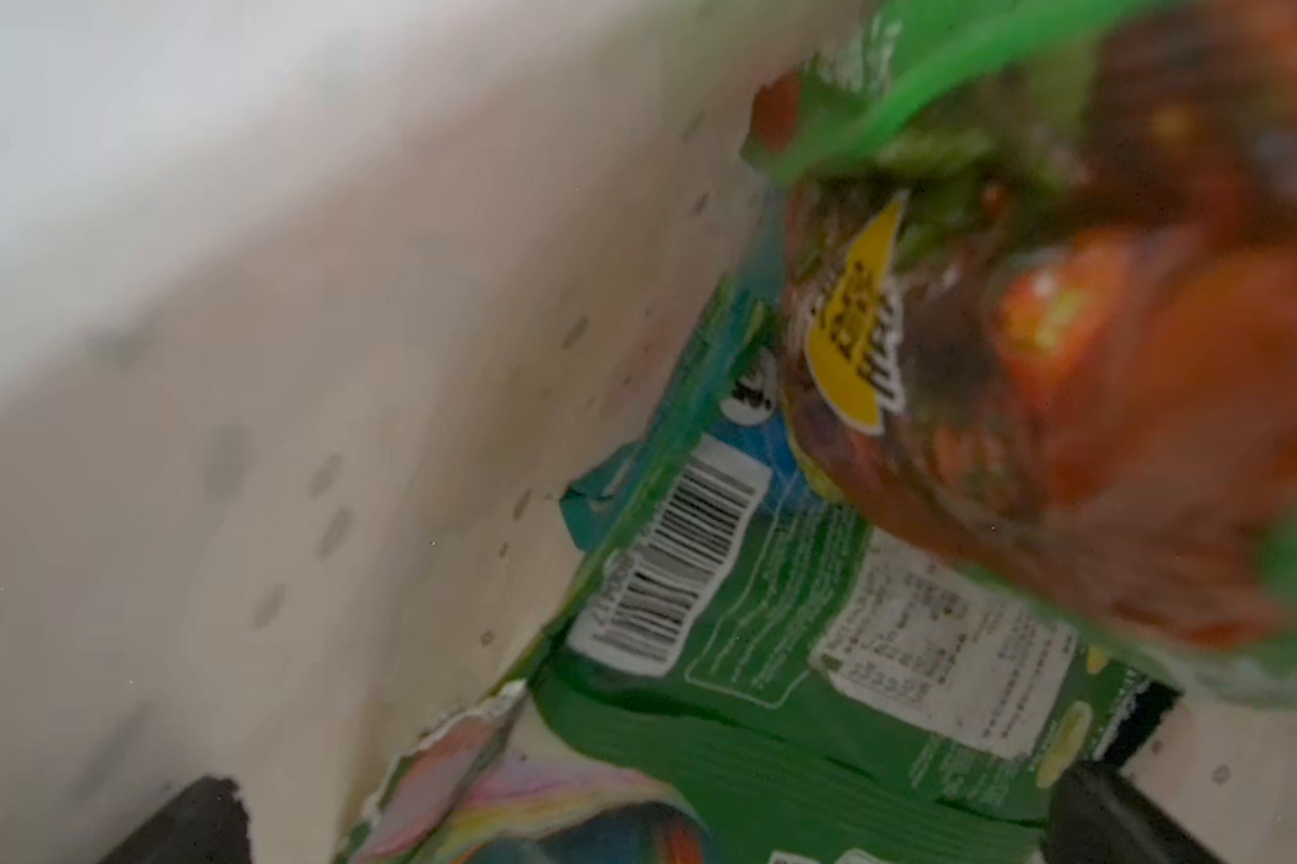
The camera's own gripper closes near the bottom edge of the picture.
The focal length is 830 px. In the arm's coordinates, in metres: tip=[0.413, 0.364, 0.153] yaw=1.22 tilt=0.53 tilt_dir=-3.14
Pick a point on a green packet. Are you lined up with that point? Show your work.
Green packet: pixel (774, 743)
Where the gripper would land: (682, 685)
Gap right in the picture ≈ 0.015 m
Gap up in the picture ≈ -0.014 m
Picture right, in the arm's axes = (cos(yaw), sin(yaw)) = (cos(1.22), sin(1.22)) = (0.344, 0.939)
Picture up, in the arm's axes = (-sin(yaw), cos(yaw)) = (-0.939, 0.344)
Move = gap right × picture right + gap up × picture up = 0.015 × (0.344, 0.939) + (-0.014) × (-0.939, 0.344) = (0.018, 0.009) m
Goal = tip + move = (0.413, 0.364) + (0.018, 0.009) = (0.431, 0.373) m
Length of the move = √(0.018² + 0.009²) = 0.02012 m
Lined up (within 0.02 m)? 0.02012 ≥ 0.02, so no
